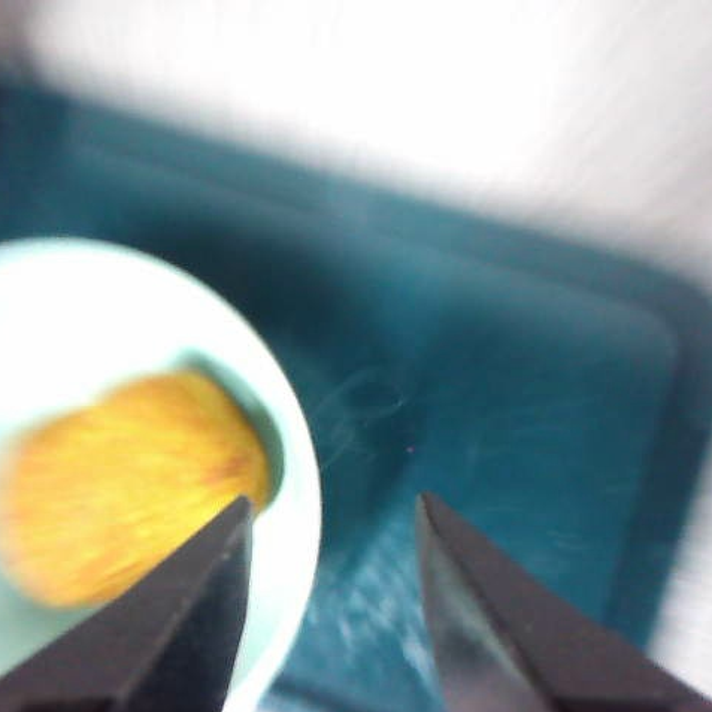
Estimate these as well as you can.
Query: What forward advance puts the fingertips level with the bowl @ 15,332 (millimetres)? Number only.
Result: 69
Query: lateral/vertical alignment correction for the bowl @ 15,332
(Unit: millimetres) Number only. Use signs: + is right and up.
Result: [-86, +12]
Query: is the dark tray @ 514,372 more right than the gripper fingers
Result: Yes
